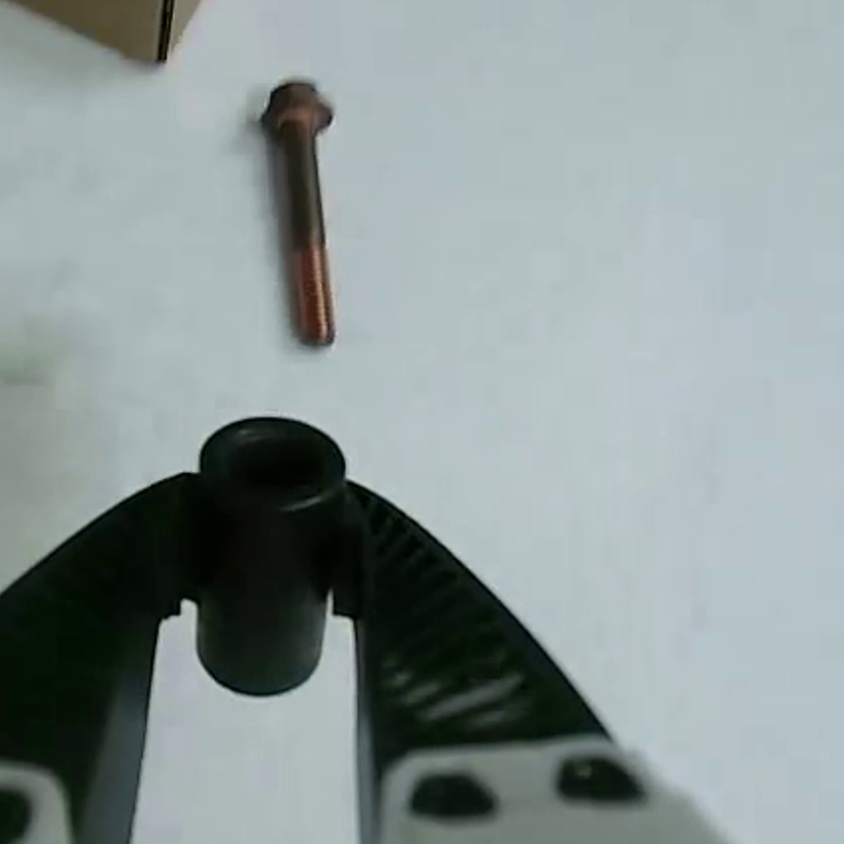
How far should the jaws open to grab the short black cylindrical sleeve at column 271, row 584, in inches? 0.8 inches
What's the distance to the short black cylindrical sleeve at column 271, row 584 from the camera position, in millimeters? 126 millimeters
